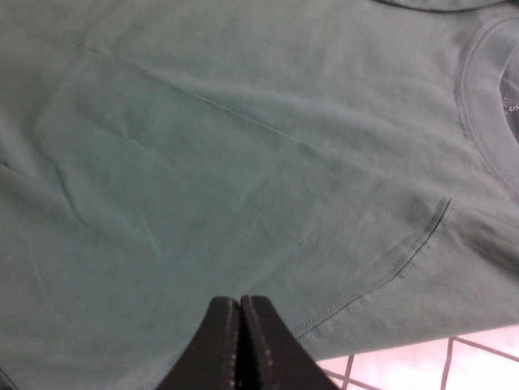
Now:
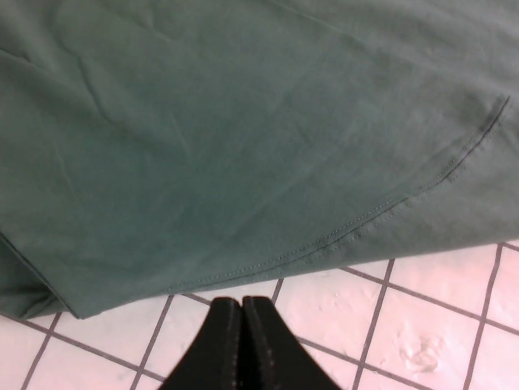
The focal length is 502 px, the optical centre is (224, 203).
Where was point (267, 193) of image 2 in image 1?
[232, 291]
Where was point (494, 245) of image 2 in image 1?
[445, 339]
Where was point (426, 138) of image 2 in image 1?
[378, 238]
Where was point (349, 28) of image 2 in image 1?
[305, 137]
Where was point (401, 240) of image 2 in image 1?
[358, 337]
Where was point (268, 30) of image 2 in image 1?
[232, 139]
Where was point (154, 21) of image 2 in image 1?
[128, 130]
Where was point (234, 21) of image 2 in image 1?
[201, 130]
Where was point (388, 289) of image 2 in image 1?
[349, 385]
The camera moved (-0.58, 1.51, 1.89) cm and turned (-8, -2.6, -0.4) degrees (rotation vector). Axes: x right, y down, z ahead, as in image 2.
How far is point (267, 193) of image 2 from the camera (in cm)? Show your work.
In image 1: (232, 291)
Lens distortion: small
With the camera's turn undone = (232, 291) rotated by (8, 2.6, 0.4) degrees = (254, 220)
Shift in y = 220 − 193 = 27 px
Pixels from centre = 220 − 203 = 17 px
Depth = (focal length × move down − pixels from centre × move ahead) / shift = (502 × 1.51 − 17 × 1.89) / 27 = (758.02 − 32.13) / 27 = 725.89 / 27 = 26.9 cm
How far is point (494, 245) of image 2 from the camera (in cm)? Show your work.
In image 1: (445, 339)
Lens distortion: small
With the camera's turn undone = (445, 339) rotated by (8, 2.6, 0.4) degrees = (465, 270)
Shift in x = 465 − 494 = -29 px
Pixels from centre = 465 − 224 = 241 px
Depth = (focal length × move right − pixels from centre × move ahead) / shift = (502 × (-0.58) − 241 × 1.89) / (-29) = (-291.16 − 455.49) / (-29) = -746.65 / (-29) = 25.7 cm
